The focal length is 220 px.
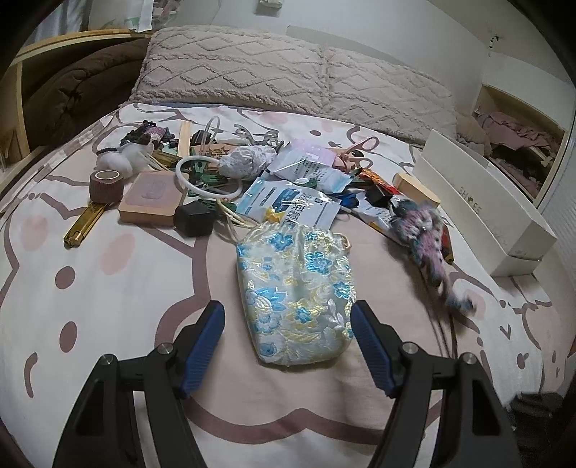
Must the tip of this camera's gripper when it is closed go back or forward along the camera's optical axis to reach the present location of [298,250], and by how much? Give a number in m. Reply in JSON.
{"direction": "forward", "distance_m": 0.028}

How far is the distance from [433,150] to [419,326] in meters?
0.398

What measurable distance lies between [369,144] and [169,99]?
1.925 feet

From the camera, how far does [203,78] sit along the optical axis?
0.494m

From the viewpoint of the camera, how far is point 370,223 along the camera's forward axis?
0.803ft

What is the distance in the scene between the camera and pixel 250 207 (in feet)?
0.719

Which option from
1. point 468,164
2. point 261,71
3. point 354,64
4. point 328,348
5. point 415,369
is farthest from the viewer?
point 354,64

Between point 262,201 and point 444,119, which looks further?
point 444,119

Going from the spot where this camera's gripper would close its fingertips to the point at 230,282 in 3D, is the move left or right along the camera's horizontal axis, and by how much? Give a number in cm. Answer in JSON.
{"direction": "left", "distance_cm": 4.1}

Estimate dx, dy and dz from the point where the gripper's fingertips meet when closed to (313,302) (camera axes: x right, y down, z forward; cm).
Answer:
(1.7, -0.1, 0.0)

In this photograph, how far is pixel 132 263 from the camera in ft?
0.475

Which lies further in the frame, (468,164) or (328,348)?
(468,164)

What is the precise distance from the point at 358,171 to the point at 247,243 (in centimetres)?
21.7

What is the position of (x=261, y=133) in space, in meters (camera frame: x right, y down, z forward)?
(-0.049, -0.225, 0.396)

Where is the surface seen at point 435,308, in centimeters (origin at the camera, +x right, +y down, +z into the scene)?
(14.2, 5.8, 17.0)

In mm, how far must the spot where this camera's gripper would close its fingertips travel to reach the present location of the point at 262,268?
28

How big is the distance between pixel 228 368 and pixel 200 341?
4.1cm

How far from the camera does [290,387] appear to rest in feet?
0.358

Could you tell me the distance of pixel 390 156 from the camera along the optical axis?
45.2 cm

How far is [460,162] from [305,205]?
328 millimetres

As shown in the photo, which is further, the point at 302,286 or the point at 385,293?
the point at 385,293

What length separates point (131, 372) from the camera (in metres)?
0.061

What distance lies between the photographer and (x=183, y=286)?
146 mm

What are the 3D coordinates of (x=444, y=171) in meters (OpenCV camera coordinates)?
(0.312, -0.149, 0.334)

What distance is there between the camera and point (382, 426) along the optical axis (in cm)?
9.3

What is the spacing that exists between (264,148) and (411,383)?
28.1cm

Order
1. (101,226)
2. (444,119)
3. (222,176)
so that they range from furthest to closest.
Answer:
(444,119) > (222,176) > (101,226)
